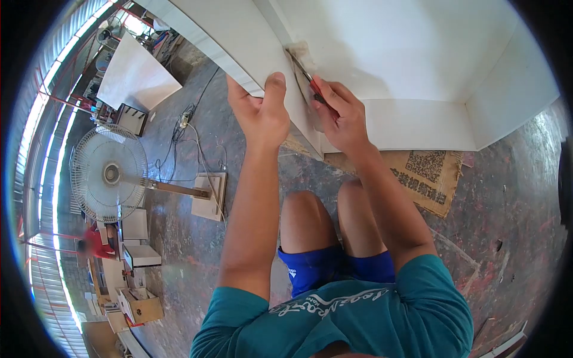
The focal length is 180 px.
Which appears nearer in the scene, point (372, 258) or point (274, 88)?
point (274, 88)

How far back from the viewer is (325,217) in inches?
20.37

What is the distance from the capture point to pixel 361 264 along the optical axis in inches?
19.09

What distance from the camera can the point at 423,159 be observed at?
1.235 ft

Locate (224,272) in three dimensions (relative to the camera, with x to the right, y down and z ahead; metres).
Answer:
(-0.128, 0.171, 0.303)

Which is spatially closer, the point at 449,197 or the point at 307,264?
the point at 449,197

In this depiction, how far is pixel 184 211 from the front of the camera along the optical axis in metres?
1.323

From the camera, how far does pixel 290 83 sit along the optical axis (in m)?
0.273

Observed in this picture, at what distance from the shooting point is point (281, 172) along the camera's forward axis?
993 millimetres

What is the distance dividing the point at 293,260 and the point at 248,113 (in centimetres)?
46.3

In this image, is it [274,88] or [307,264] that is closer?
[274,88]

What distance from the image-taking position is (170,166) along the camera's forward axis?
1516 millimetres

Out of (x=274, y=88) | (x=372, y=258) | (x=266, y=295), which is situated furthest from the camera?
(x=372, y=258)

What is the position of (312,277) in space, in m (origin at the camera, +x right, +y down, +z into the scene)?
(0.061, 0.286, 0.498)

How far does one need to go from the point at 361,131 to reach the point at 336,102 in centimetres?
6.5

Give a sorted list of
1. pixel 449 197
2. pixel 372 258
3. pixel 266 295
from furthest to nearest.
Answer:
pixel 372 258
pixel 449 197
pixel 266 295

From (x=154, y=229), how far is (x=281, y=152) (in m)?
1.742

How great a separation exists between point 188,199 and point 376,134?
1415 millimetres

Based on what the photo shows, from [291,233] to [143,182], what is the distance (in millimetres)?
745

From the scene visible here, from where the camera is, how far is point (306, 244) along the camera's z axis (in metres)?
0.504

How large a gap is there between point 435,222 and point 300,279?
63.9 centimetres

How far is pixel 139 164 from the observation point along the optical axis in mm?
630

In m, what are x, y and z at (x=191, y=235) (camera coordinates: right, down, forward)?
(-0.784, 0.413, 1.245)
